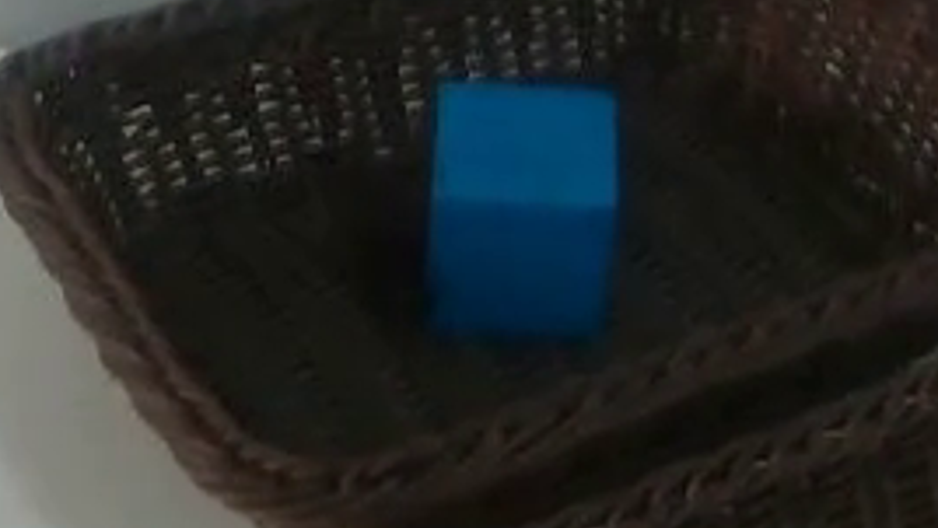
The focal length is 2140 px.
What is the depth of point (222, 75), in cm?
61.1
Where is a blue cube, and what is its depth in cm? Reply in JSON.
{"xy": [523, 183], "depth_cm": 56.3}
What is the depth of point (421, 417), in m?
0.57
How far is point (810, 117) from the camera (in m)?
0.67
